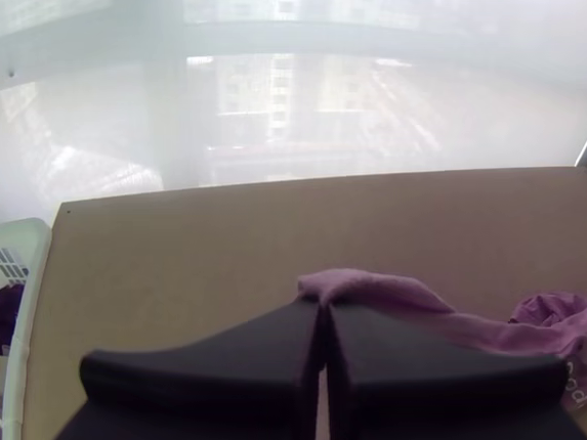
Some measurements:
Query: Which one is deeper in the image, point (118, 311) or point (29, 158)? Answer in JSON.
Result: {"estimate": "point (29, 158)"}
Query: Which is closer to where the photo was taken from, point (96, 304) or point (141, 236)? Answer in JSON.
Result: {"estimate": "point (96, 304)"}
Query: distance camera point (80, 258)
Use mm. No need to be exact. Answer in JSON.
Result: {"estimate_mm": 437}
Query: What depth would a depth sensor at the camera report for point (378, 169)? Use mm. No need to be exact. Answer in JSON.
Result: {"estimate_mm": 885}
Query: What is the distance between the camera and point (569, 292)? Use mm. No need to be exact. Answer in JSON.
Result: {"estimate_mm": 422}
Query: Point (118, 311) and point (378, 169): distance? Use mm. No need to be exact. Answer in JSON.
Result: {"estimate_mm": 704}
